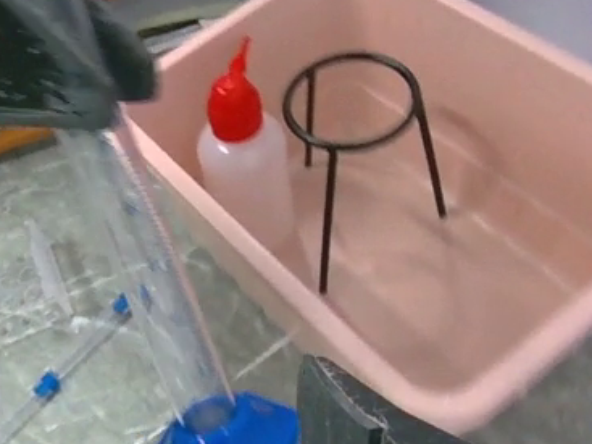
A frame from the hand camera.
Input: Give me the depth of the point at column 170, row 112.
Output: 0.468 meters
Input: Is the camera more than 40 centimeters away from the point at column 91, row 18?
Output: no
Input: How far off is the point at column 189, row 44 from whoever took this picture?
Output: 0.460 meters
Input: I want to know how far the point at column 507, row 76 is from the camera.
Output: 0.450 meters
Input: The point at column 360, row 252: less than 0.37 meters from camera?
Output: no
